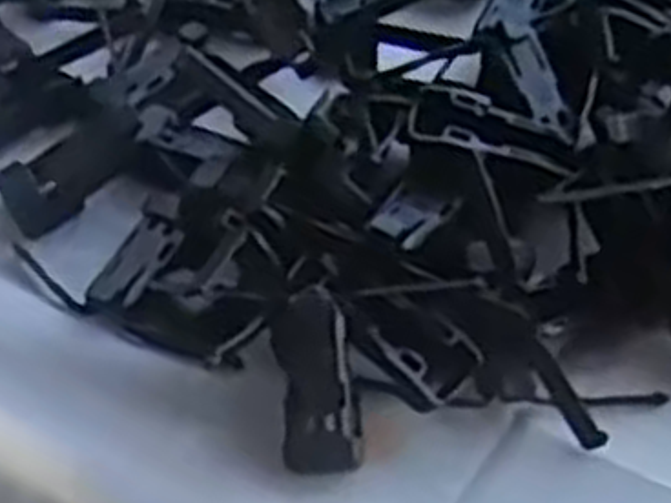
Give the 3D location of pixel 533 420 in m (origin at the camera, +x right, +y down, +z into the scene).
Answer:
(0.053, 0.046, 0.373)

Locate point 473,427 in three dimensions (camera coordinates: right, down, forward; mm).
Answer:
(37, 48, 375)

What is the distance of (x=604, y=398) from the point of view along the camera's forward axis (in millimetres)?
377

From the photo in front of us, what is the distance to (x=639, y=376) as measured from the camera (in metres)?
0.384

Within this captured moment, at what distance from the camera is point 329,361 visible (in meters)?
0.355

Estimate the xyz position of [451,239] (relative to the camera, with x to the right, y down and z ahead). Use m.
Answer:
(0.031, -0.003, 0.380)

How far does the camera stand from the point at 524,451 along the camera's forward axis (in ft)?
1.213

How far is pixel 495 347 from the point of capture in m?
0.371

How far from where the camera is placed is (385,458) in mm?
368

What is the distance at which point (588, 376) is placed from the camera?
0.385 m

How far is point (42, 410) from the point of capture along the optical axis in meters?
0.372

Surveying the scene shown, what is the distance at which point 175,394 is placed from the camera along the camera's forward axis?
37.8cm
